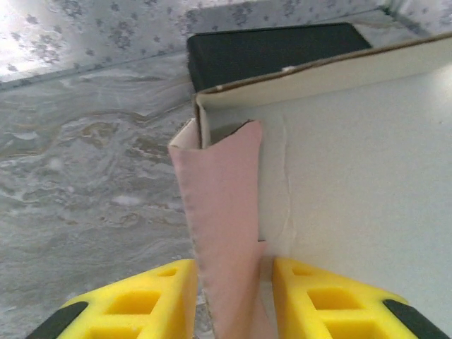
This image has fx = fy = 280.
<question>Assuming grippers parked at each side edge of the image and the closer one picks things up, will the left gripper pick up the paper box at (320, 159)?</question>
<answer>no</answer>
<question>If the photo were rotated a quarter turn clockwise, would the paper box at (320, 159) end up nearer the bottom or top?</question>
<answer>bottom</answer>
